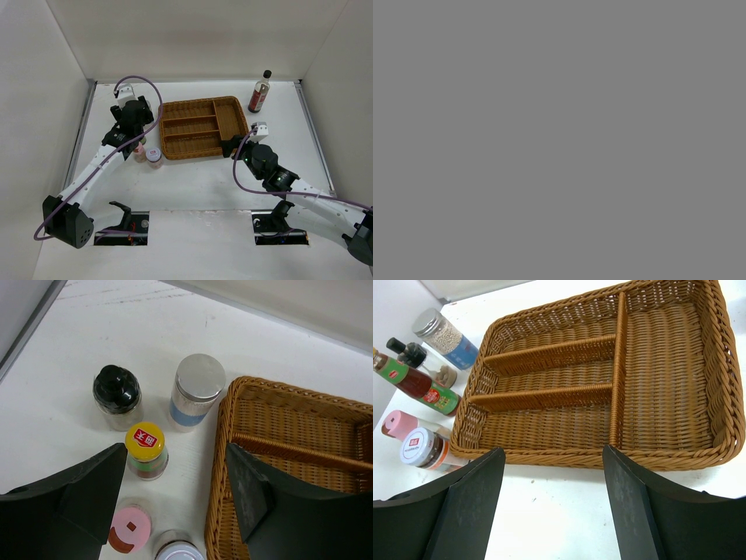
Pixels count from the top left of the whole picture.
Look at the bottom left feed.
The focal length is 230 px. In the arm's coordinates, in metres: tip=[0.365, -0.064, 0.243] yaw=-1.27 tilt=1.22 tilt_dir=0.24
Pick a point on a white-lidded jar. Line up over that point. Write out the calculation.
White-lidded jar: pixel (178, 552)
Going straight down, the gripper lands at: (158, 477)
Offset right in the image ≈ 0.021 m
Offset up in the image ≈ -0.087 m
Image right, in the arm's axes = (cos(yaw), sin(yaw)) = (cos(-1.27), sin(-1.27)) = (0.296, -0.955)
Image up, in the arm's axes = (-sin(yaw), cos(yaw)) = (0.955, 0.296)
Move = offset right × image right + offset up × image up = 0.021 × (0.296, -0.955) + (-0.087) × (0.955, 0.296) = (-0.077, -0.046) m
New position = tip + move = (0.365, -0.064) + (-0.077, -0.046) = (0.288, -0.110) m
Length of the move = √((-0.077)² + (-0.046)²) = 0.090 m
Lined up to begin with (within 0.02 m)? 0.090 ≥ 0.02, so no
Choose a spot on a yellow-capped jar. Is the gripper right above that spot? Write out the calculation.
Yellow-capped jar: pixel (145, 449)
Going straight down, the gripper lands at: (158, 477)
Offset right in the image ≈ -0.020 m
Offset up in the image ≈ 0.014 m
Image right, in the arm's axes = (cos(yaw), sin(yaw)) = (cos(-1.27), sin(-1.27)) = (0.296, -0.955)
Image up, in the arm's axes = (-sin(yaw), cos(yaw)) = (0.955, 0.296)
Move = offset right × image right + offset up × image up = -0.020 × (0.296, -0.955) + 0.014 × (0.955, 0.296) = (0.007, 0.023) m
New position = tip + move = (0.365, -0.064) + (0.007, 0.023) = (0.372, -0.041) m
Length of the move = √(0.007² + 0.023²) = 0.024 m
Lined up (within 0.02 m)? 0.024 ≥ 0.02, so no
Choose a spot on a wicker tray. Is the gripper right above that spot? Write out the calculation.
Wicker tray: pixel (280, 433)
Going straight down, the gripper lands at: (158, 477)
Offset right in the image ≈ 0.218 m
Offset up in the image ≈ 0.082 m
Image right, in the arm's axes = (cos(yaw), sin(yaw)) = (cos(-1.27), sin(-1.27)) = (0.296, -0.955)
Image up, in the arm's axes = (-sin(yaw), cos(yaw)) = (0.955, 0.296)
Move = offset right × image right + offset up × image up = 0.218 × (0.296, -0.955) + 0.082 × (0.955, 0.296) = (0.143, -0.184) m
New position = tip + move = (0.365, -0.064) + (0.143, -0.184) = (0.508, -0.248) m
Length of the move = √(0.143² + (-0.184)²) = 0.233 m
Lined up (within 0.02 m)? 0.233 ≥ 0.02, so no
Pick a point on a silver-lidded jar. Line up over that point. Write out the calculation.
Silver-lidded jar: pixel (198, 388)
Going straight down, the gripper lands at: (158, 477)
Offset right in the image ≈ 0.036 m
Offset up in the image ≈ 0.087 m
Image right, in the arm's axes = (cos(yaw), sin(yaw)) = (cos(-1.27), sin(-1.27)) = (0.296, -0.955)
Image up, in the arm's axes = (-sin(yaw), cos(yaw)) = (0.955, 0.296)
Move = offset right × image right + offset up × image up = 0.036 × (0.296, -0.955) + 0.087 × (0.955, 0.296) = (0.094, -0.009) m
New position = tip + move = (0.365, -0.064) + (0.094, -0.009) = (0.459, -0.073) m
Length of the move = √(0.094² + (-0.009)²) = 0.094 m
Lined up to begin with (within 0.02 m)? 0.094 ≥ 0.02, so no
